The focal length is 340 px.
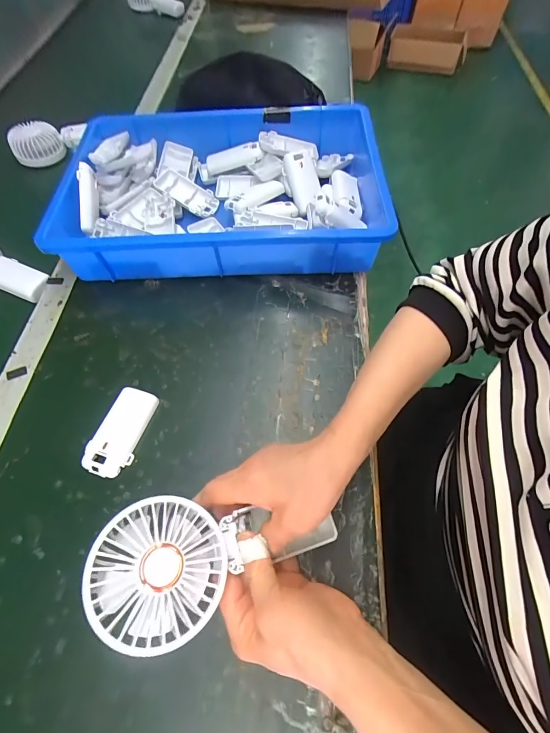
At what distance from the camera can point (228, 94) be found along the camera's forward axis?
0.815 m

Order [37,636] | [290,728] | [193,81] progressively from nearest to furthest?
[290,728], [37,636], [193,81]

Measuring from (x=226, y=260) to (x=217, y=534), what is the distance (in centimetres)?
32.3

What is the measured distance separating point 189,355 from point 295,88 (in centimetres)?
67.3

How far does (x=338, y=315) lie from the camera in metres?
0.441

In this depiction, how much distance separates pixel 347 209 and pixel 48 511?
0.499 meters

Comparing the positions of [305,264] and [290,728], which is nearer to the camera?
[290,728]

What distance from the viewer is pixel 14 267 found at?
1.639 ft

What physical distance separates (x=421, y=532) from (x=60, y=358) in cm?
47.8

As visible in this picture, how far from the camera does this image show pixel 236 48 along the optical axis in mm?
1113

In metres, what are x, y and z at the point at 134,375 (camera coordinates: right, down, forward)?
(-0.166, 0.011, 0.409)

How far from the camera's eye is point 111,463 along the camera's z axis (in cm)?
34.9

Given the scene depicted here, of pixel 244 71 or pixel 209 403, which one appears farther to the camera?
pixel 244 71

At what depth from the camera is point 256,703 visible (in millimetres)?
265

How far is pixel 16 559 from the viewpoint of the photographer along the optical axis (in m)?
0.318

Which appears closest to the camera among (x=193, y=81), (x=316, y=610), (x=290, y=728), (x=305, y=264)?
(x=316, y=610)

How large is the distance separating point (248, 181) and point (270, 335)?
0.910ft

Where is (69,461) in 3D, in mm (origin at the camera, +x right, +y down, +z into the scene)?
(-214, 99, 359)

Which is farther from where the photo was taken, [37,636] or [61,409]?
[61,409]

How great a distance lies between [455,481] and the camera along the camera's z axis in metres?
0.293

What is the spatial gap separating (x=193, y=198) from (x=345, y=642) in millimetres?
568

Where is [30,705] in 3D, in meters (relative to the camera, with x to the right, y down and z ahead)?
(-0.190, 0.263, 0.267)

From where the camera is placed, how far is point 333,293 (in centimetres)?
45.4
